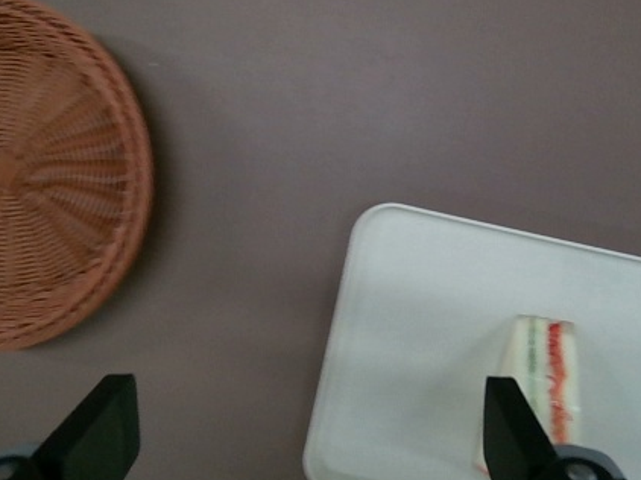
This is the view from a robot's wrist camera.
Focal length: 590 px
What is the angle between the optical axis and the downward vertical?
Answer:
10 deg
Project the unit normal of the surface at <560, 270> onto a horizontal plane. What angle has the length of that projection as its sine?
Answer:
0 deg
